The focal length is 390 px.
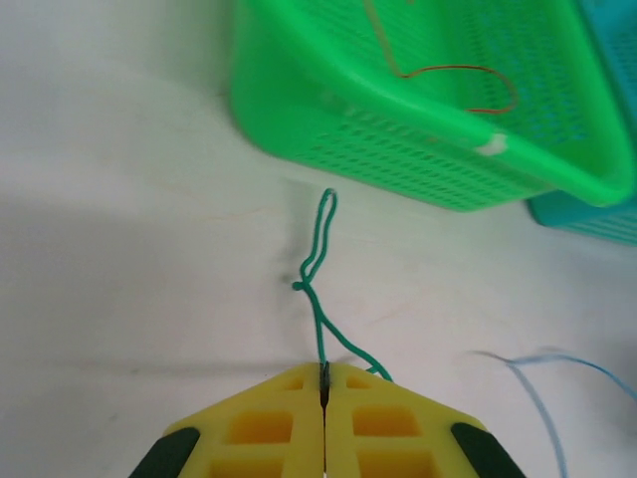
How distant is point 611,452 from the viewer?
28.4 centimetres

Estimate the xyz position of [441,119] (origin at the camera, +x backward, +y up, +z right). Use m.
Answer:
(-0.141, 0.043, 0.044)

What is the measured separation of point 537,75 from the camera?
0.289 meters

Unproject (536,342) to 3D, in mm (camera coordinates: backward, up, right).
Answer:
(-286, -76, 161)

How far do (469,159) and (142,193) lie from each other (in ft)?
0.514

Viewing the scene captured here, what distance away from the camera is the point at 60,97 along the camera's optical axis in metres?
0.170

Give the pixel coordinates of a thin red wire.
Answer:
(463, 68)

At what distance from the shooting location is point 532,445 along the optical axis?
0.245 meters

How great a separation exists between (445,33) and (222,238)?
0.310 m

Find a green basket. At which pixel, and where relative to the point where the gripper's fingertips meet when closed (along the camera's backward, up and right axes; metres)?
(299,110), offset (-0.073, 0.090, -0.010)

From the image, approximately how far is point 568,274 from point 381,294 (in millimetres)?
223

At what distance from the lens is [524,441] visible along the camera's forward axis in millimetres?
242

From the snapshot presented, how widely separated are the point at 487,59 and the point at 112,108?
29.2cm

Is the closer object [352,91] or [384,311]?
[352,91]

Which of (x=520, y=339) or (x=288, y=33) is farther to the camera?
(x=520, y=339)

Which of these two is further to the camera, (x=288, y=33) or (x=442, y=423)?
(x=288, y=33)

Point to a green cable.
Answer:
(320, 261)

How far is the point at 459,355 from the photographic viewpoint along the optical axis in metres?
0.240

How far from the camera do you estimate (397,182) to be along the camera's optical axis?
23.1 cm

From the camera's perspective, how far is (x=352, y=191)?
0.796 ft
